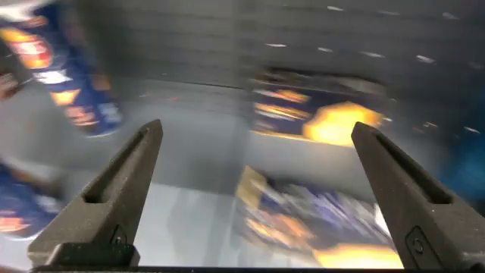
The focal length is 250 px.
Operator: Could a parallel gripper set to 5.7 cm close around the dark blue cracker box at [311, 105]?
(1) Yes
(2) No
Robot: (2)
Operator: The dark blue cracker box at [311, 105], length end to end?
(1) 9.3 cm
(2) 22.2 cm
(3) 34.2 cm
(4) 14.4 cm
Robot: (2)
